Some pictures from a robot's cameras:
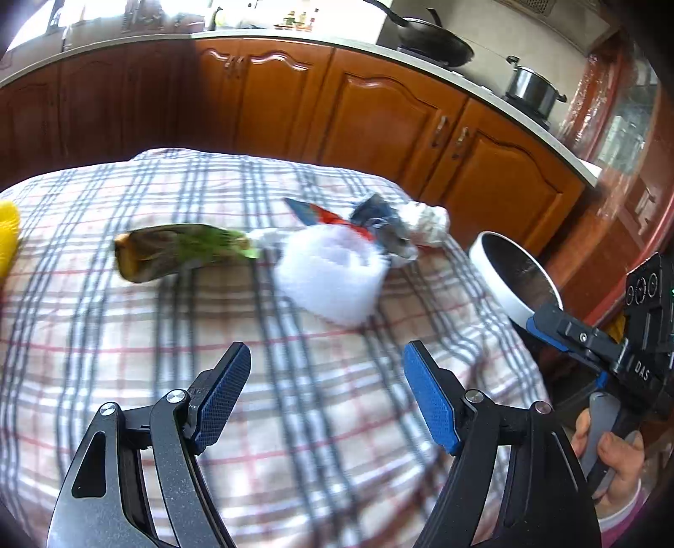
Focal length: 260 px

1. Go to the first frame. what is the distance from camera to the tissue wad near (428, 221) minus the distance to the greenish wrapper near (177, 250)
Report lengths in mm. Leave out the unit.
107
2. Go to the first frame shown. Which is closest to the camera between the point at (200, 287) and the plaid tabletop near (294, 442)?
plaid tabletop near (294, 442)
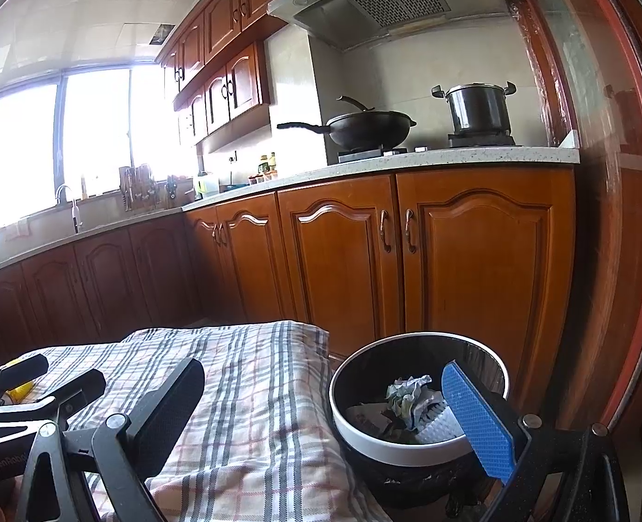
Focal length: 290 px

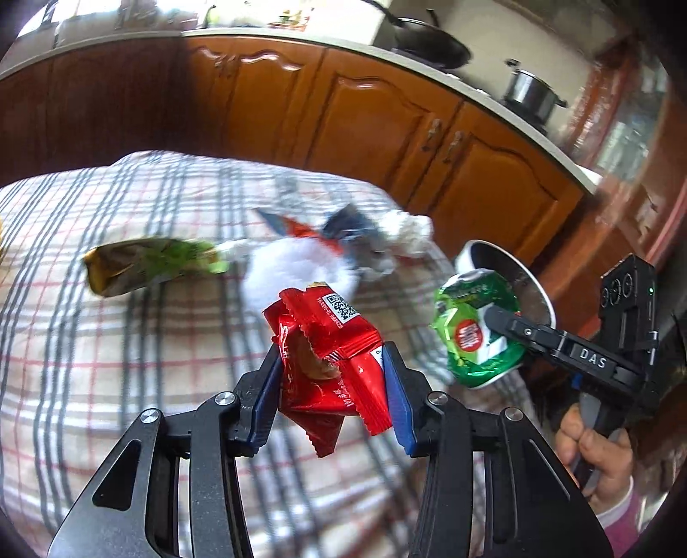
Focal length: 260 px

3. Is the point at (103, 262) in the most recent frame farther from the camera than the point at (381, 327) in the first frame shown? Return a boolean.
False
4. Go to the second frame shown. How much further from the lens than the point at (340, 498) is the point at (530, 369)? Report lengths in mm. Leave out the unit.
389
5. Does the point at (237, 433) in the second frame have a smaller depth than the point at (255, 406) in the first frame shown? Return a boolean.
False
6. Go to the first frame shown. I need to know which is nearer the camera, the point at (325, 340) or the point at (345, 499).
point at (345, 499)
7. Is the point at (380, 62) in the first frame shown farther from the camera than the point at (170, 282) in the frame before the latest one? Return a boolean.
False
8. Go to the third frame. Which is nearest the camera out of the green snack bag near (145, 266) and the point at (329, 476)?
point at (329, 476)
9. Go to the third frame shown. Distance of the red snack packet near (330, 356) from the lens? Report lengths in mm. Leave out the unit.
108
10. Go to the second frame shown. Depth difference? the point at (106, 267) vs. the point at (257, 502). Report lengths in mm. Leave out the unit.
1102
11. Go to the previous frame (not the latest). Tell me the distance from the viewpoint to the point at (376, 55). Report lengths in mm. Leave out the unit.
1147
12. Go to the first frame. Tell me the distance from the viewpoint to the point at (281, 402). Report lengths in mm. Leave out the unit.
151
